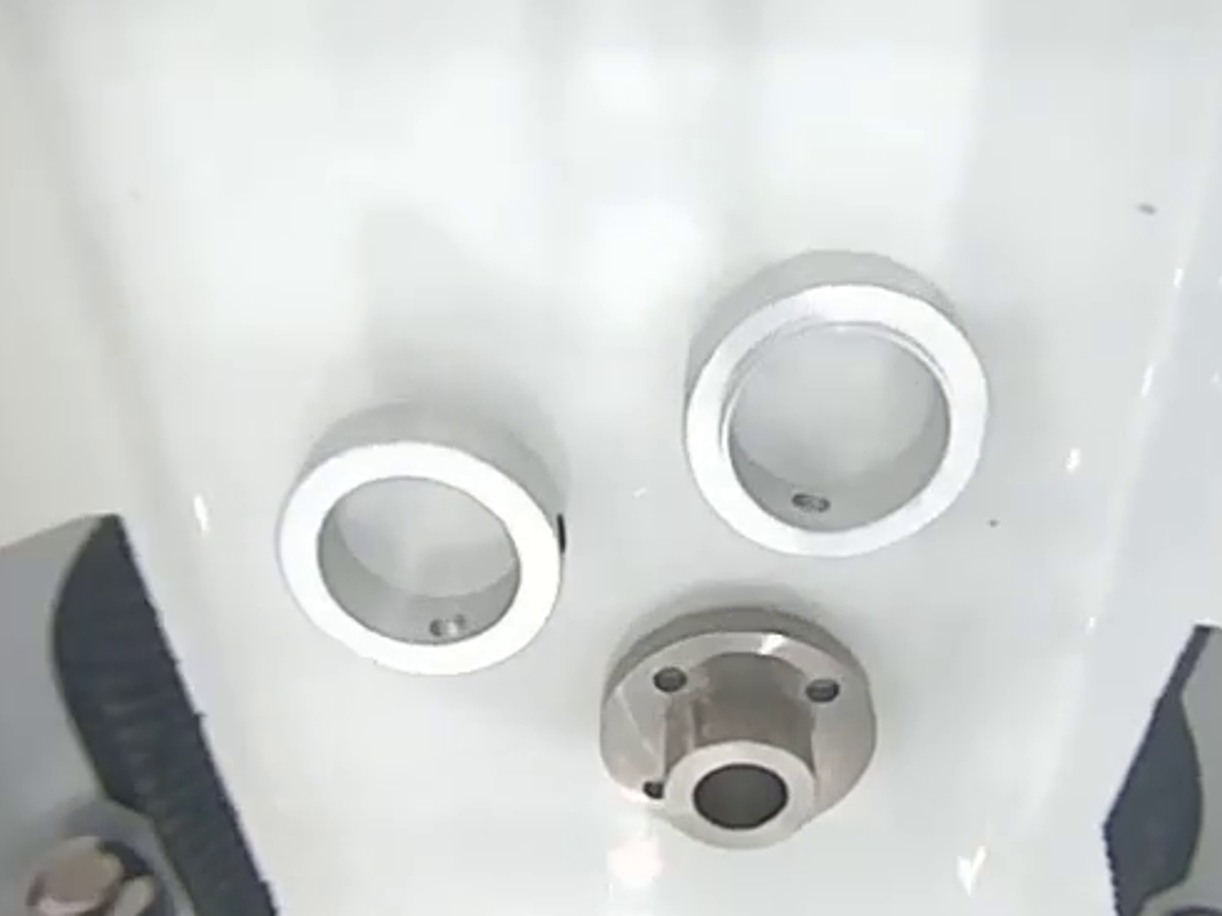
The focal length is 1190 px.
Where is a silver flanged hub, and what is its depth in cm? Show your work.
Location: (742, 730)
Edges: (668, 820), (810, 625)
Size in the image = sqrt((810 - 668)^2 + (820 - 625)^2) = 241 px
Real size: about 4.6 cm
Depth = focal length * real size / size in the image = 1190 * 4.6 / 241 = 22.7 cm
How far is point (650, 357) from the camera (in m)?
0.201
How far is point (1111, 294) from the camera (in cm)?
19.2
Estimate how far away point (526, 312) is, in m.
0.197
